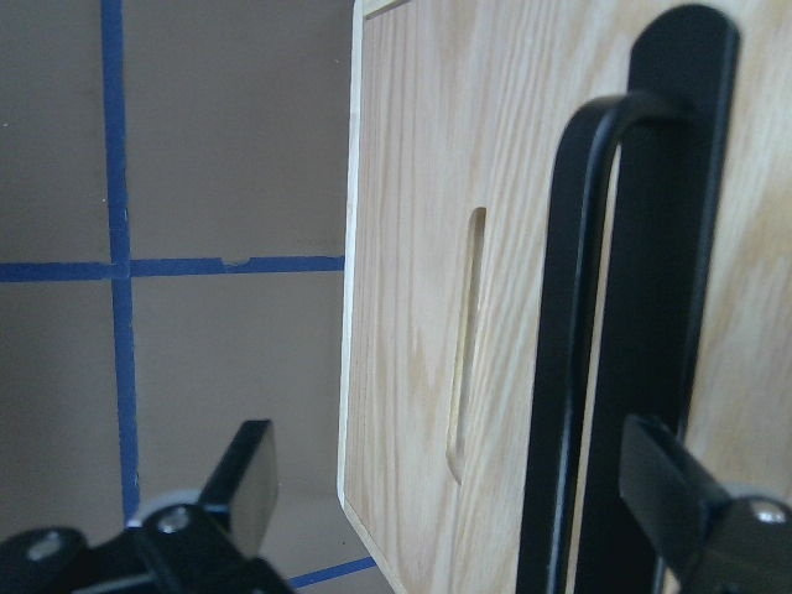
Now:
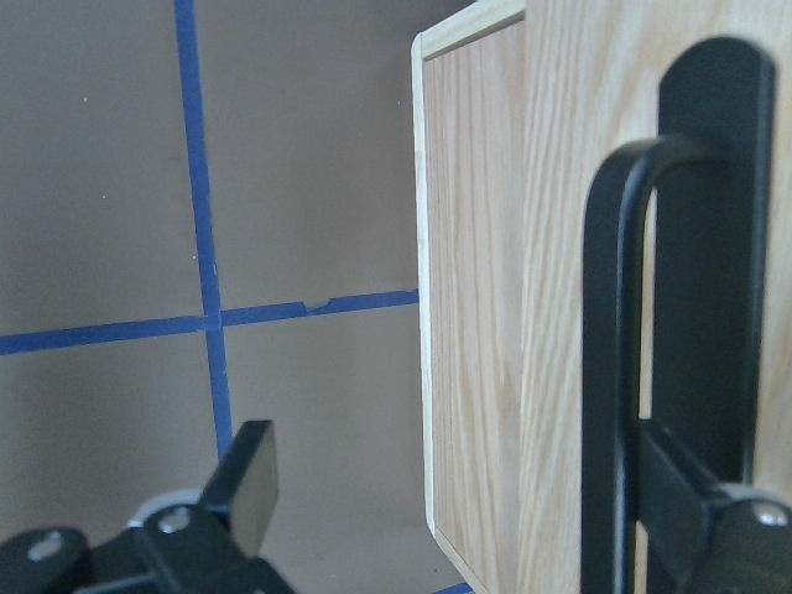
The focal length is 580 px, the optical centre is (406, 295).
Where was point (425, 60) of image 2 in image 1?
[365, 18]
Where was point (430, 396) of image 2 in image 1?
[348, 365]
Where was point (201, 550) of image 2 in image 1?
on the gripper
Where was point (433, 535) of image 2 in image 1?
[342, 506]
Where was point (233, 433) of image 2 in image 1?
[137, 390]
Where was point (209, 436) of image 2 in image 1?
[110, 391]
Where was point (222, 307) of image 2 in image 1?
[131, 256]
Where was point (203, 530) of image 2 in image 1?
on the gripper
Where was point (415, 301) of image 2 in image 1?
[338, 267]
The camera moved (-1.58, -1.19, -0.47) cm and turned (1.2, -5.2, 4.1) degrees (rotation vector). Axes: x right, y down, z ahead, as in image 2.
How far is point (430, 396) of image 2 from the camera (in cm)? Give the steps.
Same point in image 1: (348, 365)
Lens distortion: small
Without the rotation = (348, 365) rotated by (-1.2, 5.2, -4.1) degrees = (406, 379)
Shift in x = 406 - 430 = -24 px
Pixels from centre = 406 - 406 = 0 px
Depth = (focal length × move right - pixels from centre × move ahead) / shift = (580 × (-1.58) - 0 × (-0.47)) / (-24) = (-916.4 - 0) / (-24) = -916.4 / (-24) = 38.2 cm
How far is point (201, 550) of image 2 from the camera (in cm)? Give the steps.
Same point in image 1: it moves with the camera, so can't triangulate
Estimated depth ≈ 9.2 cm
